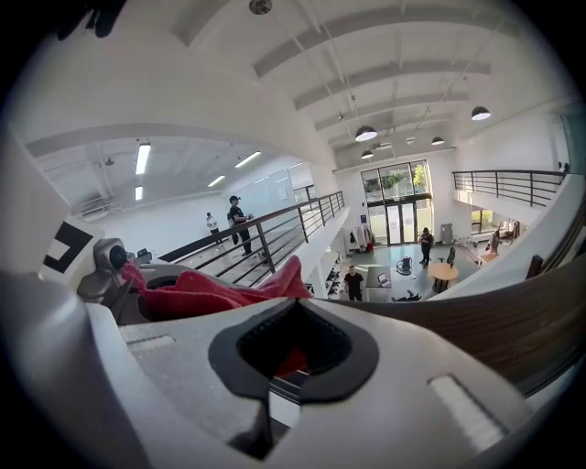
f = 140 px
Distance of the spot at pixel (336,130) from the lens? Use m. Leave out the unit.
4.426
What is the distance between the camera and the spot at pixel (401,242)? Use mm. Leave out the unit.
6395
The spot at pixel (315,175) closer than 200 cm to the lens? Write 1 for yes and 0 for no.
0
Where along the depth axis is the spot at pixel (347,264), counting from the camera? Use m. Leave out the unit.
6.372
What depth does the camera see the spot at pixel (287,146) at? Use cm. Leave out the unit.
244.2
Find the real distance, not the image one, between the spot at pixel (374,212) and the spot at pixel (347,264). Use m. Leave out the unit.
2.990
